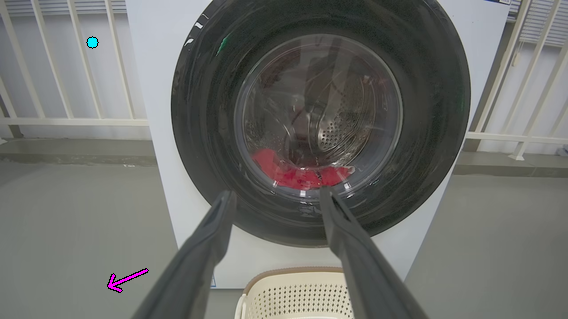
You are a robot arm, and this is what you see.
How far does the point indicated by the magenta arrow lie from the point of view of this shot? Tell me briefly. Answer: Approximately 54.1cm.
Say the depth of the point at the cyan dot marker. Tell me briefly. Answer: Maybe 94.7cm.
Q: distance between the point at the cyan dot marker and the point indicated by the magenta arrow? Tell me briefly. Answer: Estimated: 102.3cm.
